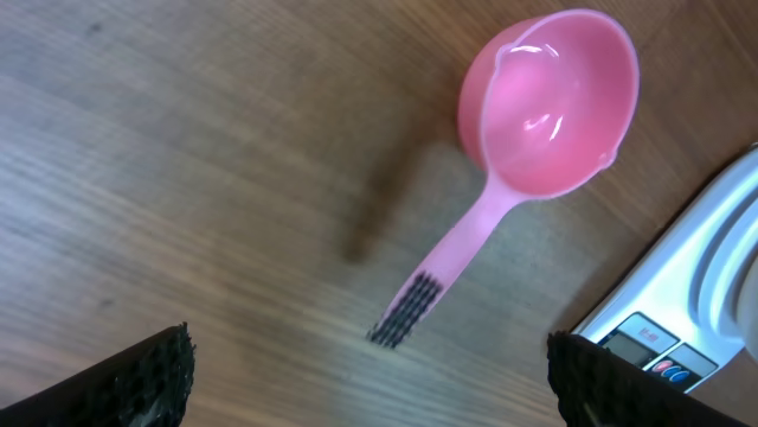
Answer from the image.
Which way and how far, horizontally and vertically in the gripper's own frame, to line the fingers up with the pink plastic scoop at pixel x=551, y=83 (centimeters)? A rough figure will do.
You'd move 8 centimeters to the right and 5 centimeters up.
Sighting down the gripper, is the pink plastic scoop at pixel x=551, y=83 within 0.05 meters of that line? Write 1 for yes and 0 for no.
0
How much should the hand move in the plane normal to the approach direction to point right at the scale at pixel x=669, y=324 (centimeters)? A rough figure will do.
To line the gripper up with the scale at pixel x=669, y=324 in its own frame, it should move 19 centimeters to the right and 10 centimeters down.
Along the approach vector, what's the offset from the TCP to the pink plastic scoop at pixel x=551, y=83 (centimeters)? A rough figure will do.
11 centimeters forward.
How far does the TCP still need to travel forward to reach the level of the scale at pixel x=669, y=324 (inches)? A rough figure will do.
Still 5 inches.
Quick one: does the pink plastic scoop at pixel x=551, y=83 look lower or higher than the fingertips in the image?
In the image, the pink plastic scoop at pixel x=551, y=83 appears higher than the fingertips.
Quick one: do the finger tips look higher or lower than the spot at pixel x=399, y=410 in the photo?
The finger tips are higher in the photo.
